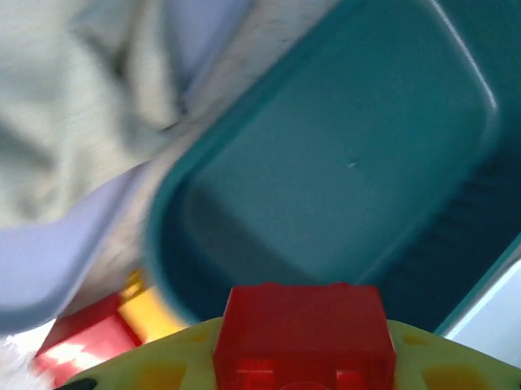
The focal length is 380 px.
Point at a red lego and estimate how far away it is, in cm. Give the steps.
Pixel: (304, 352)
Endpoints: (212, 359), (395, 359)
Span in pixels = 395 - 212 = 183 px
Actual span ~ 3.0 cm
Distance = focal length * actual span / span in pixels = 380 * 3.0 / 183 = 6.2 cm
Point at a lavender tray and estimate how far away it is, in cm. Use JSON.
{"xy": [48, 271], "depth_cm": 19.4}
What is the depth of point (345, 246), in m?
0.251
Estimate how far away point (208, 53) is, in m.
0.201
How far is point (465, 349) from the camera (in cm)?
7.2
